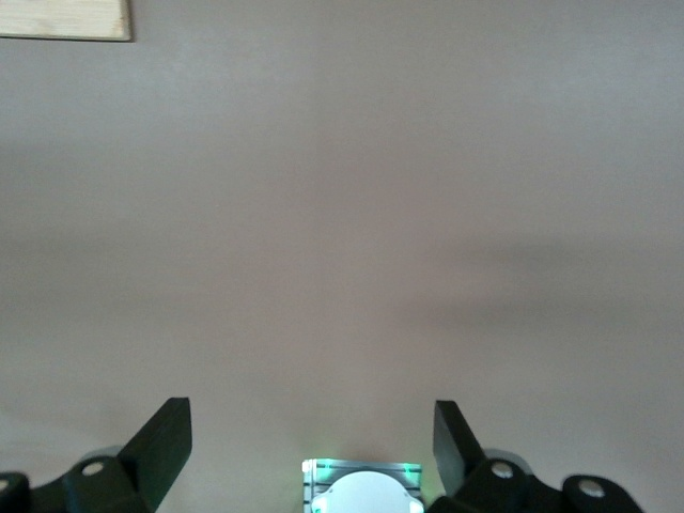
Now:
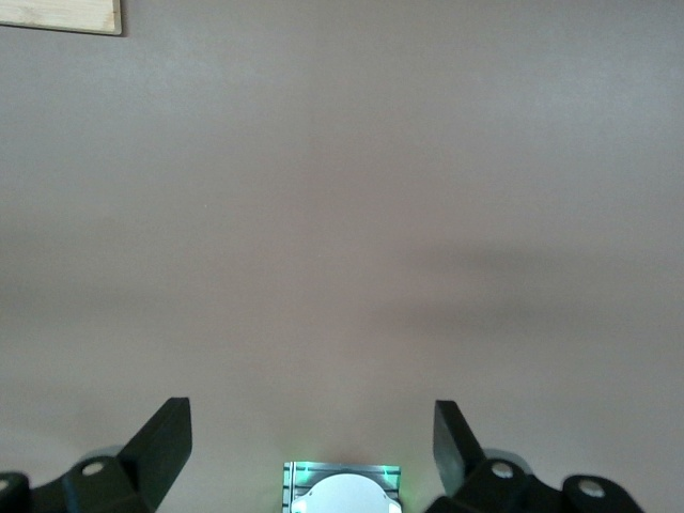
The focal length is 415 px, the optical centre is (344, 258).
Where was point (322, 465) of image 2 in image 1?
[342, 462]
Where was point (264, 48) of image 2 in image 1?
[268, 45]
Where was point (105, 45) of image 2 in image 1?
[114, 51]
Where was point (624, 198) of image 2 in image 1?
[650, 182]
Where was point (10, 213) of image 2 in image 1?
[33, 218]
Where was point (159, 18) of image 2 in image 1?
[165, 21]
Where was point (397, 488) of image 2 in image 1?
[418, 486]
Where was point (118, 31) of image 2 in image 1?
[126, 37]
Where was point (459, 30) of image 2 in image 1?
[466, 14]
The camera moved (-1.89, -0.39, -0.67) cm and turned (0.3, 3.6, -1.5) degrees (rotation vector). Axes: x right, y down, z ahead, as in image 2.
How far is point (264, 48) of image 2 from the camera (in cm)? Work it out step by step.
Match in image 1: (268, 45)
Lens distortion: small
Without the rotation = (268, 45) rotated by (-0.3, -3.6, 1.5) degrees = (247, 43)
Shift in x = 247 - 264 = -17 px
Pixels from centre = 247 - 344 = -97 px
Depth = (focal length × move right - pixels from centre × move ahead) / shift = (415 × (-1.89) - (-97) × (-0.67)) / (-17) = (-784.35 - 64.99) / (-17) = -849.34 / (-17) = 50.0 cm
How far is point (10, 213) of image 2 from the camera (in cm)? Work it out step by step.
Match in image 1: (33, 218)
Lens distortion: small
Without the rotation = (33, 218) rotated by (-0.3, -3.6, 1.5) degrees = (-8, 209)
Shift in x = -8 - 10 = -18 px
Pixels from centre = -8 - 344 = -352 px
Depth = (focal length × move right - pixels from centre × move ahead) / shift = (415 × (-1.89) - (-352) × (-0.67)) / (-18) = (-784.35 - 235.84) / (-18) = -1020.19 / (-18) = 56.7 cm
